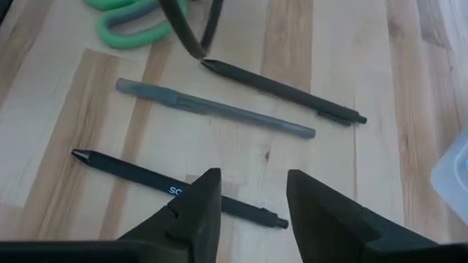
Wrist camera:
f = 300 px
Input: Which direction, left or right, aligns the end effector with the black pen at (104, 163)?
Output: I'd say left.
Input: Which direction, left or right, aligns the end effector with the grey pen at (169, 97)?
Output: I'd say left.
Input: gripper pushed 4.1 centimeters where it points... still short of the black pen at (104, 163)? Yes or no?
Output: yes
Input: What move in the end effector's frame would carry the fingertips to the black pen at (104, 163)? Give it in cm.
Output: Move the gripper 8.6 centimeters left, 2.8 centimeters down and 6.6 centimeters forward.
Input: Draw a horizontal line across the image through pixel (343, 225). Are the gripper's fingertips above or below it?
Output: The gripper's fingertips appear above pixel (343, 225) in the image.
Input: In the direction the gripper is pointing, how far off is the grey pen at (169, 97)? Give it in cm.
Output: Still 10.9 centimeters.
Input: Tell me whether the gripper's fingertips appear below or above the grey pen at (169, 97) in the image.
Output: In the image, the gripper's fingertips are below the grey pen at (169, 97).
